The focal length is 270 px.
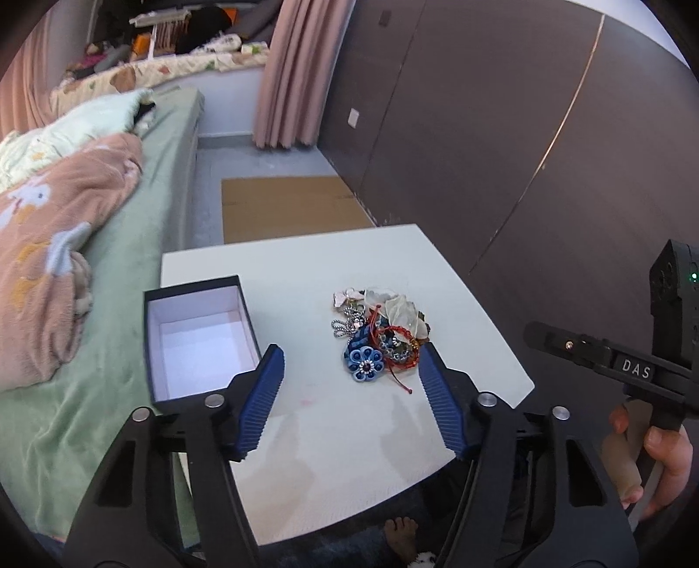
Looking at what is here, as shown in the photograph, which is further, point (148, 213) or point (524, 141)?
point (524, 141)

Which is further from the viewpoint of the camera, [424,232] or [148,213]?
[424,232]

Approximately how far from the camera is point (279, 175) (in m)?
1.391

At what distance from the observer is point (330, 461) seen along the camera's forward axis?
211 mm

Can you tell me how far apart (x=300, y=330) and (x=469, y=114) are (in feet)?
2.735

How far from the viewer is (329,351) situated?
29.4cm

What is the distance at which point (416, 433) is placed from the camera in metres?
0.248

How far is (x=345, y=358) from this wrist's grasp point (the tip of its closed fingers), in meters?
0.167

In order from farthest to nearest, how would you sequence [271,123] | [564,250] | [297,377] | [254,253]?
[271,123] > [564,250] > [254,253] > [297,377]

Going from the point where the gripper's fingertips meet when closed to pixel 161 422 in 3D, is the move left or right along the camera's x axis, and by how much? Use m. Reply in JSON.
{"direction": "left", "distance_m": 0.061}

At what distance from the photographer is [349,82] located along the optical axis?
124.3 centimetres

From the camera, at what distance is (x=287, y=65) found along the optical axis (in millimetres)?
1123

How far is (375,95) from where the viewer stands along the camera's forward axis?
108.2 cm

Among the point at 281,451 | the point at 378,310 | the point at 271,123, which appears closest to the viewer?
the point at 281,451

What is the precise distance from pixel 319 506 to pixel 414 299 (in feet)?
0.968

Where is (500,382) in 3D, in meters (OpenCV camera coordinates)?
(0.209, 0.143, 0.310)

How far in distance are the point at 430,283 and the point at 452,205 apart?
55.0 cm

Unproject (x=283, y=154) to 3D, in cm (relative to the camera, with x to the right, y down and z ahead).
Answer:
(-43.3, -81.4, 158.0)

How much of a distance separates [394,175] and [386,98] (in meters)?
0.383

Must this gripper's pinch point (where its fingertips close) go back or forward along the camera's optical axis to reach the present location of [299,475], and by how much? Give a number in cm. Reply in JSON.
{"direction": "forward", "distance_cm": 6.4}

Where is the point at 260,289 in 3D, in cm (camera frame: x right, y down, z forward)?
(-11.2, 1.2, 32.5)

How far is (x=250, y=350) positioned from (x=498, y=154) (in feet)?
2.606

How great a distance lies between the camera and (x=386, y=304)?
31.1 centimetres

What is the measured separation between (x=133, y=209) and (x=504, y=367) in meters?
0.670

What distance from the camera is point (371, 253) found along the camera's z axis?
0.423 metres

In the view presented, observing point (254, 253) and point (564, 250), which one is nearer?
point (254, 253)

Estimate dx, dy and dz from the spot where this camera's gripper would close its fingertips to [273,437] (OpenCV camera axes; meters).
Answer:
(-0.072, 0.113, 0.083)
